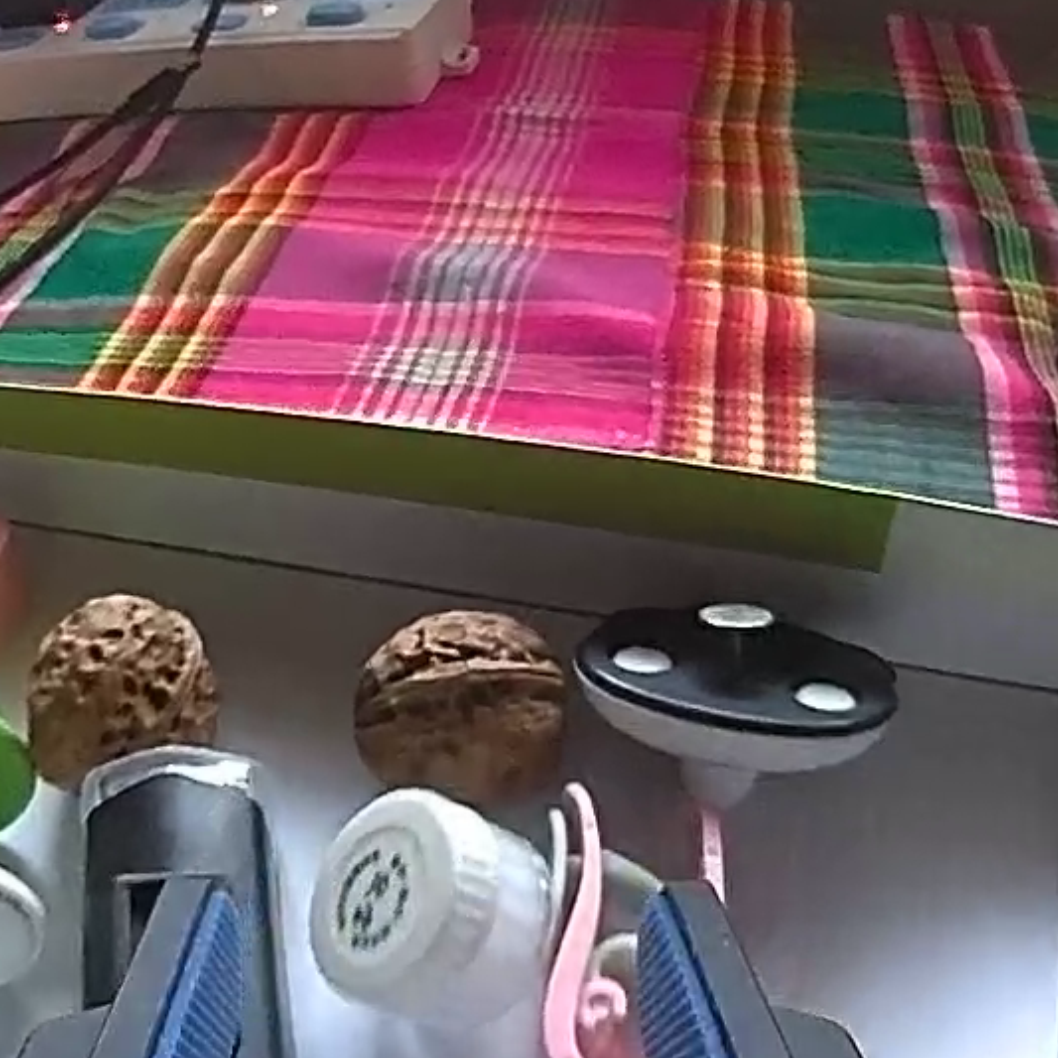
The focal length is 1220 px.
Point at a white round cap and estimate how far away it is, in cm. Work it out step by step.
Pixel: (423, 902)
Endpoints: (320, 871), (547, 951)
Size in the image = √((547 - 320)² + (951 - 871)²) = 241 px
Real size ≈ 3.0 cm
Depth = focal length × real size / size in the image = 1220 × 3.0 / 241 = 15.2 cm
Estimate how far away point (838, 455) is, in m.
0.23
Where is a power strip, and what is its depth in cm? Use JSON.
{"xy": [139, 52], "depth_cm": 36.6}
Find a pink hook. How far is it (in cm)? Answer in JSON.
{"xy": [596, 1025], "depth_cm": 13.7}
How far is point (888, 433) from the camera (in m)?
0.23
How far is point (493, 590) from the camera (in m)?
0.20
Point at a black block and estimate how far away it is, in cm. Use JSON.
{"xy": [177, 822], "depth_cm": 15.5}
